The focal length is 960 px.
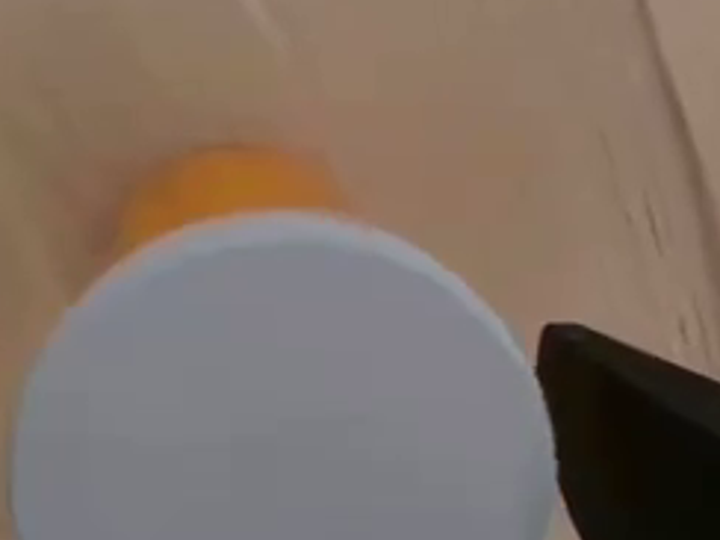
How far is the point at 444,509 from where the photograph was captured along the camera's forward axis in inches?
3.23

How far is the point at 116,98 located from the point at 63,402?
68 mm

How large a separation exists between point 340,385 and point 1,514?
92 mm

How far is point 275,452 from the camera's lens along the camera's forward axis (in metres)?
0.079

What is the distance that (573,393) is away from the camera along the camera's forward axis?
0.343 ft

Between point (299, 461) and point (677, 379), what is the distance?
0.039 m

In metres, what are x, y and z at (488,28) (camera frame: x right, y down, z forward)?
(0.018, -0.035, 0.139)

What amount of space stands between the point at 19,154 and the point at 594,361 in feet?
0.270

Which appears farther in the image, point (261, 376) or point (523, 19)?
point (523, 19)

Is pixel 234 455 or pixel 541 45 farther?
pixel 541 45

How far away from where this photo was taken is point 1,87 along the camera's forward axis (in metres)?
0.128

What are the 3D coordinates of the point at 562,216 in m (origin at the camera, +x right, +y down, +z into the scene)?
(0.029, -0.008, 0.150)

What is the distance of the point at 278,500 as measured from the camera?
0.262ft

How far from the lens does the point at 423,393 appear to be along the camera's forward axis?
79 millimetres

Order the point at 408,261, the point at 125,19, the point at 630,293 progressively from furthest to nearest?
the point at 630,293 > the point at 125,19 > the point at 408,261

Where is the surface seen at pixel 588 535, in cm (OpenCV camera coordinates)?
(2.2, 2.6, 10.3)

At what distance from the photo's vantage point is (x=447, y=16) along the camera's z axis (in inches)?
5.42

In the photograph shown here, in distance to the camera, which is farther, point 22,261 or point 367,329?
point 22,261

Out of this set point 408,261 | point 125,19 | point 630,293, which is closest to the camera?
point 408,261

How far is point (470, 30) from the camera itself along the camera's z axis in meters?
0.139

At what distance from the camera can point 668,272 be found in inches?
6.12

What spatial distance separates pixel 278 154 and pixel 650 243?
0.191ft
